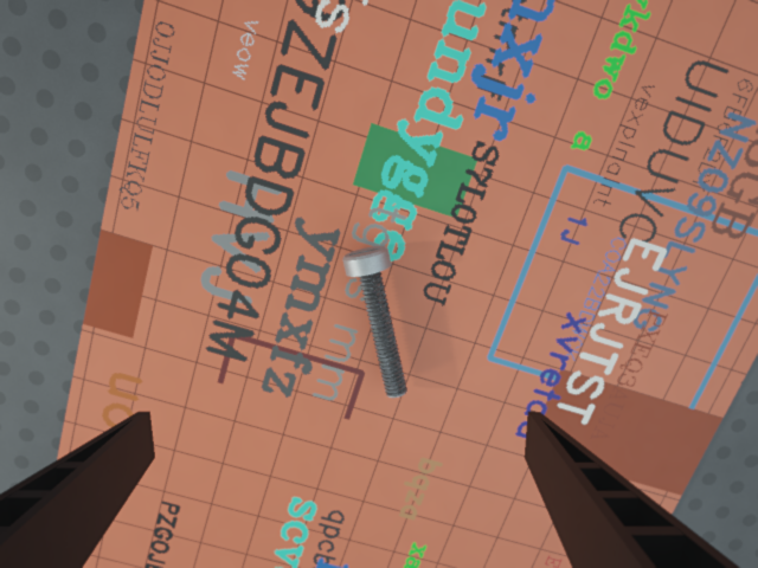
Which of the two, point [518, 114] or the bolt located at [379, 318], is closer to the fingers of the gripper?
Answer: The bolt located at [379, 318].
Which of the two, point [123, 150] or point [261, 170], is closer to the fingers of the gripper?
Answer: Point [261, 170].
